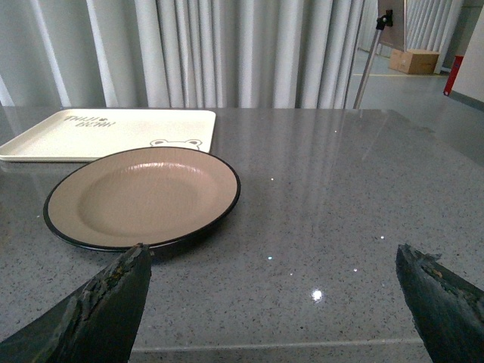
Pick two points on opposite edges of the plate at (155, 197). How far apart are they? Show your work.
Physical size ≈ 22.1 cm
Edges: (44, 205), (239, 190)
Apparent size = √((239 - 44)² + (205 - 190)²) = 196 px
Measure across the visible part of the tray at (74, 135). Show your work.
Physical size ≈ 38.5 cm
Edges: (20, 135), (212, 135)
Apparent size = 212 - 20 = 192 px
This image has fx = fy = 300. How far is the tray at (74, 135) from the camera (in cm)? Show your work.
Distance = focal length × physical size / apparent size = 300 × 38.5 / 192 = 60.2 cm
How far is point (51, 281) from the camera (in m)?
0.30
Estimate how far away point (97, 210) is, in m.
0.37
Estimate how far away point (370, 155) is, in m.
0.57
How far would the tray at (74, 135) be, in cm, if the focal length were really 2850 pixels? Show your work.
Distance = focal length × physical size / apparent size = 2850 × 38.5 / 192 = 571.5 cm
